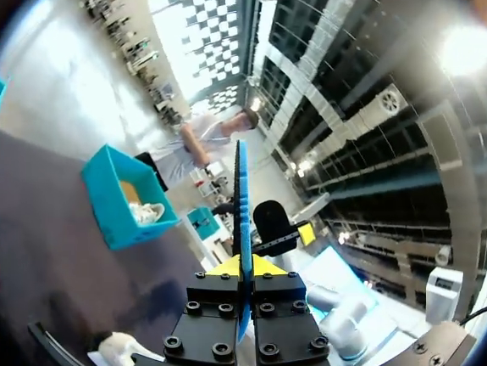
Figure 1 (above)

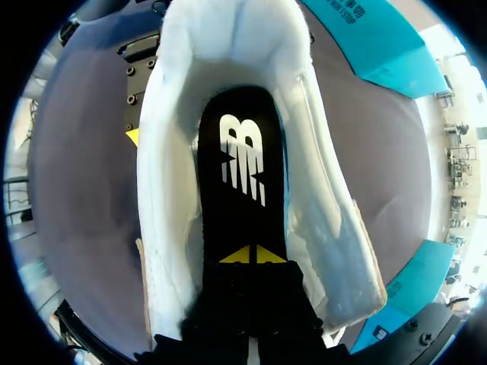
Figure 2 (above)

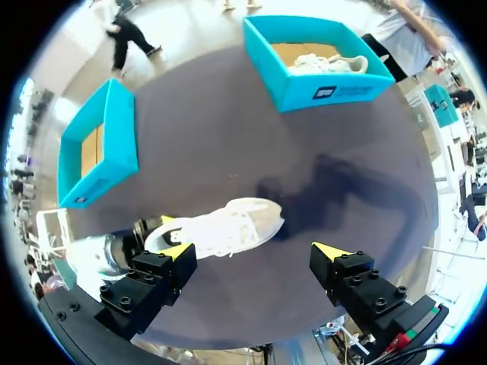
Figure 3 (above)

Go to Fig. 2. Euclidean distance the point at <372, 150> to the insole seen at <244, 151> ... 0.6 feet
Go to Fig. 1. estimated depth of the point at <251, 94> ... 27.1 feet
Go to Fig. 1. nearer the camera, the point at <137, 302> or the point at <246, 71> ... The point at <137, 302>
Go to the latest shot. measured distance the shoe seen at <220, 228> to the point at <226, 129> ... 0.8 feet
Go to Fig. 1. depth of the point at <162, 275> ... 1.9 feet
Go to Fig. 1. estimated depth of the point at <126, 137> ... 9.8 feet
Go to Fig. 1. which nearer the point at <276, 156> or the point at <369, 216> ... The point at <369, 216>
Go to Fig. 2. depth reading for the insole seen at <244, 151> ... 0.3 feet
